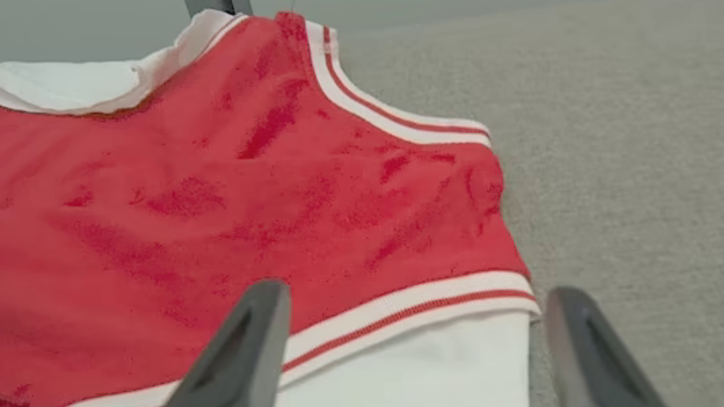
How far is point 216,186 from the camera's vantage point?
0.26 m

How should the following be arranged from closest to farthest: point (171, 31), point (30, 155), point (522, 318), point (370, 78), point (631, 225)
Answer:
1. point (522, 318)
2. point (631, 225)
3. point (30, 155)
4. point (370, 78)
5. point (171, 31)

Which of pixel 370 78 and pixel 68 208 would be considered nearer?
pixel 68 208

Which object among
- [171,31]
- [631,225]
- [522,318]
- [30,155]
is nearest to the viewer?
[522,318]

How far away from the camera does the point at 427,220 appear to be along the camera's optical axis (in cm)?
24.2

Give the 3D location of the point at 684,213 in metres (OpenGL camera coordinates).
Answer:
(0.123, -0.003, -0.245)

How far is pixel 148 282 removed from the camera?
24.4cm

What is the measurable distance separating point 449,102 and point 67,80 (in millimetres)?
203

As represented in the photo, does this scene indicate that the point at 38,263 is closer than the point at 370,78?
Yes

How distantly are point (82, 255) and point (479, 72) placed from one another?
0.21 meters

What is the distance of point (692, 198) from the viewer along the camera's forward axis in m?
0.25

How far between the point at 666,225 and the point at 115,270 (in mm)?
205

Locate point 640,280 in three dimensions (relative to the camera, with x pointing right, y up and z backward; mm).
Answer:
(97, -26, -222)

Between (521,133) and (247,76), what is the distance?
0.14m

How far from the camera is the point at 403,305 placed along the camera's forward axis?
21.6 cm

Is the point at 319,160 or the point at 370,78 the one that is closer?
the point at 319,160

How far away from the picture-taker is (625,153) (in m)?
0.28

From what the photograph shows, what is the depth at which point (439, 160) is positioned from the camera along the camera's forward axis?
27.0cm

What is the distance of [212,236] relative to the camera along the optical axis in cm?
24.8

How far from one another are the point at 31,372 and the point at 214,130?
0.473 ft

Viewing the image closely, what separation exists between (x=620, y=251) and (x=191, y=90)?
224 mm

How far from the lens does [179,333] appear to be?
225 millimetres

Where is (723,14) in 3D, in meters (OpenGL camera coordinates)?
(0.212, 0.112, -0.381)
